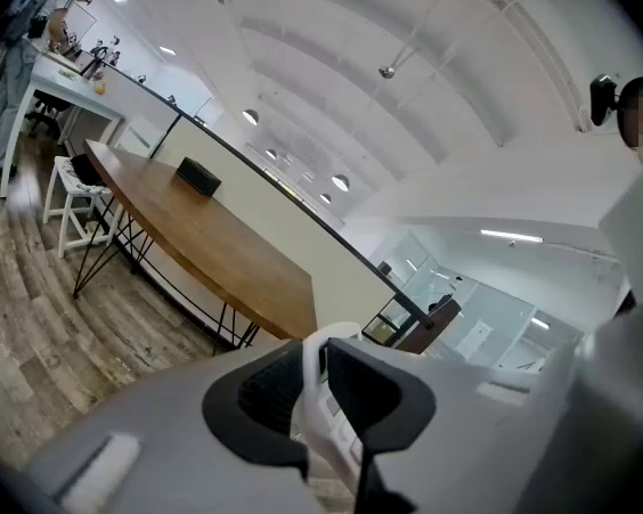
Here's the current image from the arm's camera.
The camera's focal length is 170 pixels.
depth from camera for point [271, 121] Its depth is about 4.41 meters.
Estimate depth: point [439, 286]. Maybe 3.66 meters.
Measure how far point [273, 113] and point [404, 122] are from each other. It comes to 3.94 meters.
